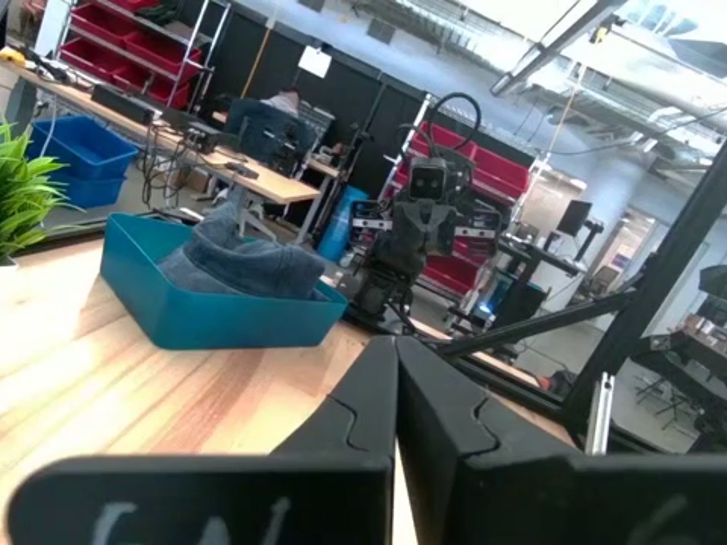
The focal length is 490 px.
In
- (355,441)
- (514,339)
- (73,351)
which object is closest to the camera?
(355,441)

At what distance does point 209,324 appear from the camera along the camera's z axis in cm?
48.1

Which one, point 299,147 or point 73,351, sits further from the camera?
point 299,147

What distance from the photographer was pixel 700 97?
3951mm

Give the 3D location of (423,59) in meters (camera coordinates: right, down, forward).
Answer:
(0.540, -1.926, 4.464)

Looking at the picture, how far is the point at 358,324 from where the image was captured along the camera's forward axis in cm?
77.0

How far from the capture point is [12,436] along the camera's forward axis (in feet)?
0.975

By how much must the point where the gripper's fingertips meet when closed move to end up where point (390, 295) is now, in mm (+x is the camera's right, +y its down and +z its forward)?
(34, 17, 672)

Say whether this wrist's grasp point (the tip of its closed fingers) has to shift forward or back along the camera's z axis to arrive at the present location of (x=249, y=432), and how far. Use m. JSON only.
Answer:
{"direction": "forward", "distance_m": 0.300}

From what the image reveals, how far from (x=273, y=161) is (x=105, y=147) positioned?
52.88 inches

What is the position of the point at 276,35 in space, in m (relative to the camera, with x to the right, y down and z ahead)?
(-0.799, -2.170, 4.474)

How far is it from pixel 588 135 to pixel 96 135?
393.6 centimetres

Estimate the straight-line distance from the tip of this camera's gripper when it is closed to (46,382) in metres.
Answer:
0.348

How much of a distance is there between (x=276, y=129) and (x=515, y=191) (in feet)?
8.264

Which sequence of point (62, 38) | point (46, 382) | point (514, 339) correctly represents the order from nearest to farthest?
point (46, 382) < point (514, 339) < point (62, 38)

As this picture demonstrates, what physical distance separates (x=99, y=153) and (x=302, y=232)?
1.823 meters

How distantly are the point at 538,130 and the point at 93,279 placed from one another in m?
4.505

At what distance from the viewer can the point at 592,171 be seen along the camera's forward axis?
173.47 inches

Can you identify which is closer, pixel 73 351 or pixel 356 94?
pixel 73 351

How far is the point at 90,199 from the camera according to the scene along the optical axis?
2981 mm

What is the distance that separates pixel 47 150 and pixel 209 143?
1.400 meters

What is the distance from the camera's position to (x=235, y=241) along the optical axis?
578mm

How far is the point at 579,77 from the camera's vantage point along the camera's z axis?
4.251 m

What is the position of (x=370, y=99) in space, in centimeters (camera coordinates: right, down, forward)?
(6.0, -158.5, 450.1)

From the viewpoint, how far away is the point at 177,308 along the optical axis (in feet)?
1.480

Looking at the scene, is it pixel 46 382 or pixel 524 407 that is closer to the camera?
pixel 46 382

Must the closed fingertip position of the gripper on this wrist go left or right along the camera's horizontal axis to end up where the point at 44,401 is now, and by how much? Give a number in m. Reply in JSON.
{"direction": "left", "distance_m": 0.231}
